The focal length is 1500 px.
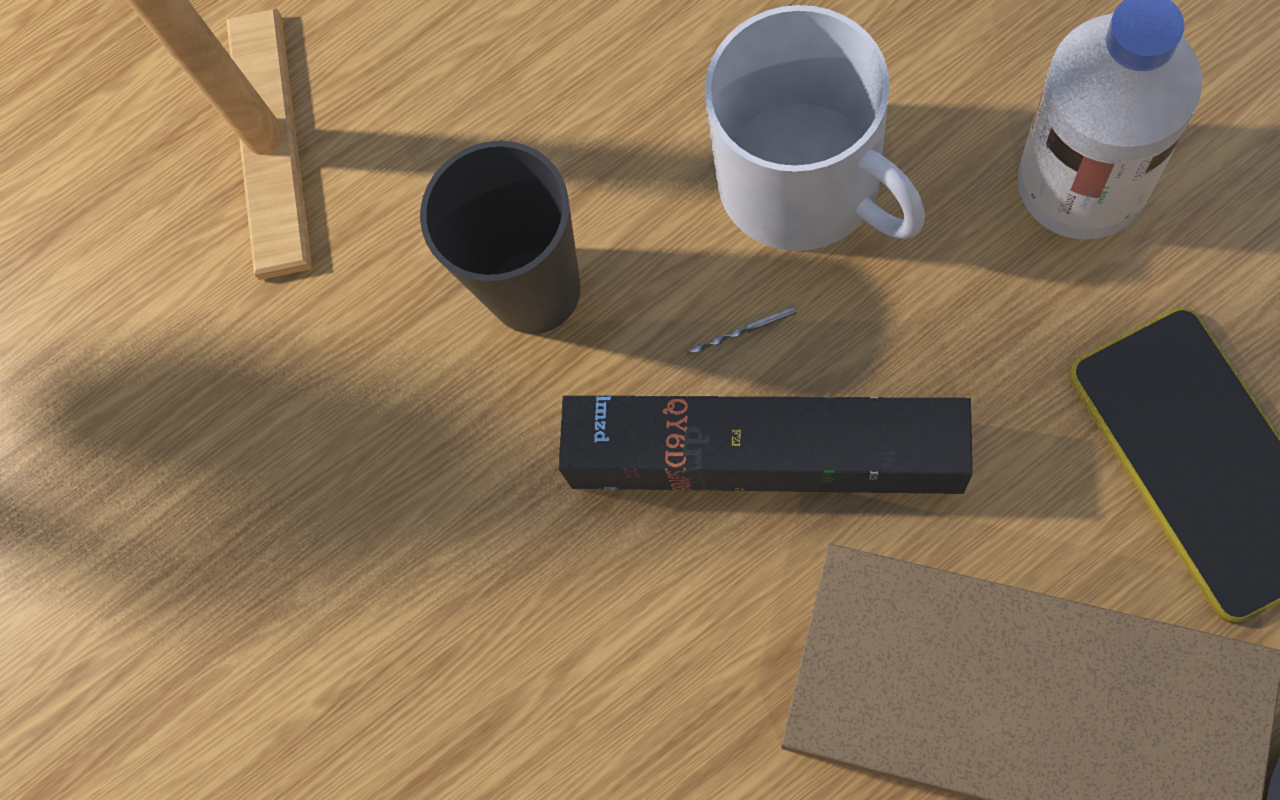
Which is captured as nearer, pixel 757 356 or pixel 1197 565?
pixel 1197 565

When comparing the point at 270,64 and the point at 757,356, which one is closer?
the point at 757,356

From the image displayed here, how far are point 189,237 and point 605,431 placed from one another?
0.908 feet

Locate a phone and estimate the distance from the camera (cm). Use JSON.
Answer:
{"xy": [1194, 454], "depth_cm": 73.1}

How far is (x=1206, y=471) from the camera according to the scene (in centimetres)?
72.8

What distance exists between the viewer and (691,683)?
0.735m

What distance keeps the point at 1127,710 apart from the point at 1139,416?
0.488 feet

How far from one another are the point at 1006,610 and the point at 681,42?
1.177 ft

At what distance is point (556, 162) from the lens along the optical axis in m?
0.821

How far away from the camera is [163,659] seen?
0.768 m

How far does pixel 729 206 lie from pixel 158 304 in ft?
1.043

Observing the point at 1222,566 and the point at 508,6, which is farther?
the point at 508,6

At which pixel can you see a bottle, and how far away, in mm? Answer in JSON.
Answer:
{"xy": [1109, 119], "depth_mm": 665}

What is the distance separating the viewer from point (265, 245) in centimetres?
81.4

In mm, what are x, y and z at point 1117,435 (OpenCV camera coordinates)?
(235, 17, 738)

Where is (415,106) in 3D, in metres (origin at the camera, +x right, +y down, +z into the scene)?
(-0.126, -0.165, 0.841)

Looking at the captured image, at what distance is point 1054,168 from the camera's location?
0.722m

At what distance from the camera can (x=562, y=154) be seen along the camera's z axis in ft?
2.698

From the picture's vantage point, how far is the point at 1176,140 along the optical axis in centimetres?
68.8
